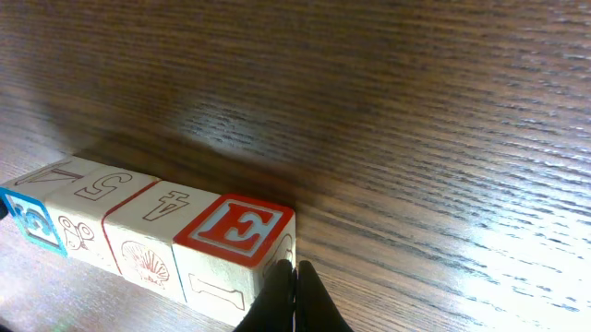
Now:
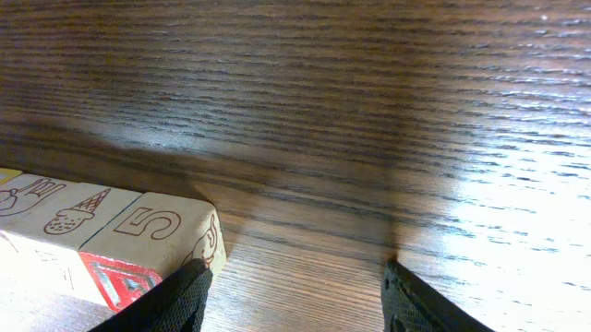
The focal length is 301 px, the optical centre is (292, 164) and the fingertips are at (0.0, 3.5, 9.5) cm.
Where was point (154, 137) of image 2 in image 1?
[216, 148]
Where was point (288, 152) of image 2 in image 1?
[339, 181]
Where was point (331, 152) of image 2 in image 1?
[378, 188]
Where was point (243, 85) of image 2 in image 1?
[311, 117]
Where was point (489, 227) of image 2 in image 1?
[515, 278]
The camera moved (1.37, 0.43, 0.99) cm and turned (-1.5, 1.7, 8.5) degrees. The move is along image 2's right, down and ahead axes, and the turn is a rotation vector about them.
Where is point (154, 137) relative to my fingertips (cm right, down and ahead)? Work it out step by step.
Match in image 1: (216, 148)
Lens distortion: small
Without the rotation = (216, 148) rotated by (1.5, -1.7, -8.5) degrees = (204, 152)
Shift in x = 204 - 154 = 50 px
Pixels from centre = 204 - 292 = -88 px
Depth = (focal length × move right - pixels from centre × move ahead) / shift = (301 × 1.37 - (-88) × 0.99) / 50 = (412.37 - (-87.12)) / 50 = 499.49 / 50 = 10.0 cm
Right of the camera = (x - centre x) × depth / focal length = (154 - 292) × 10.0 / 301 = -4.6 cm
Down from the camera = (y - centre y) × depth / focal length = (137 - 164) × 10.0 / 301 = -0.9 cm
Offset = (right, down, depth) - fingertips = (-4.6, -0.9, 10.0) - (0.0, 3.5, 9.5) = (-4.6, -4.4, 0.5) cm
Between the fingers? no
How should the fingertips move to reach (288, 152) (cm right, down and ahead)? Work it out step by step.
Match in image 1: (339, 181)
Lens distortion: small
Without the rotation = (339, 181) rotated by (1.5, -1.7, -8.5) degrees = (331, 167)
Shift in x = 331 - 288 = 43 px
Pixels from centre = 331 - 292 = 39 px
Depth = (focal length × move right - pixels from centre × move ahead) / shift = (301 × 1.37 - 39 × 0.99) / 43 = (412.37 - 38.61) / 43 = 373.76 / 43 = 8.7 cm
Right of the camera = (x - centre x) × depth / focal length = (288 - 292) × 8.7 / 301 = -0.1 cm
Down from the camera = (y - centre y) × depth / focal length = (152 - 164) × 8.7 / 301 = -0.3 cm
Offset = (right, down, depth) - fingertips = (-0.1, -0.3, 8.7) - (0.0, 3.5, 9.5) = (-0.1, -3.8, -0.8) cm
Between the fingers? no
